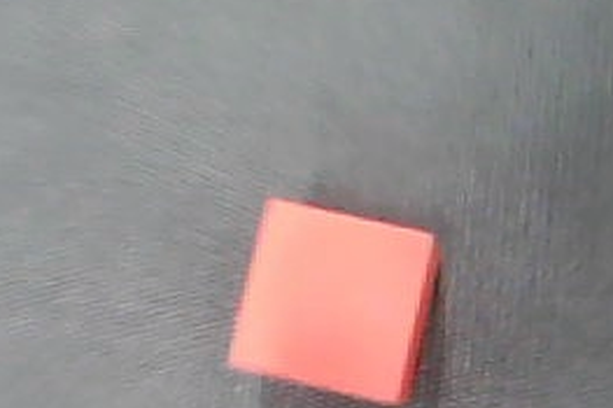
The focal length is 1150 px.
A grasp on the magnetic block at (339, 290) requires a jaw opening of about 3.5 centimetres.
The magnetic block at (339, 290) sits 22.1 centimetres from the camera.
